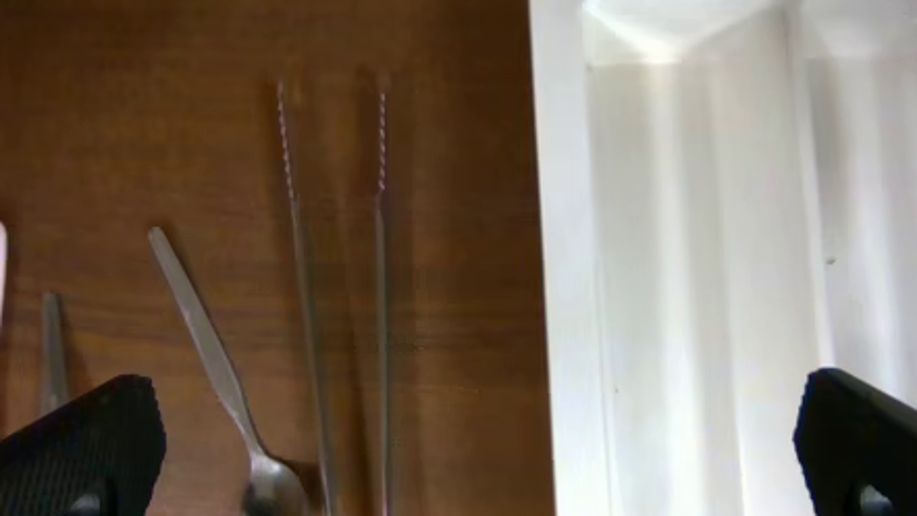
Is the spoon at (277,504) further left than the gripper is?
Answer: yes
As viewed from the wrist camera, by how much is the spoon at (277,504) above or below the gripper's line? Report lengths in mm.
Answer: down: 155
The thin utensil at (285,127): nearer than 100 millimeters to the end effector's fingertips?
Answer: no
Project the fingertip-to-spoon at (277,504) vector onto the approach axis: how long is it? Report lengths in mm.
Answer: 103
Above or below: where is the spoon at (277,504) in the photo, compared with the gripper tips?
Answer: below
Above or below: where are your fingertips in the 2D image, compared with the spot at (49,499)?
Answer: above
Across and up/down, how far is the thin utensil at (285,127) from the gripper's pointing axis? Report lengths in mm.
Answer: left: 81, down: 34
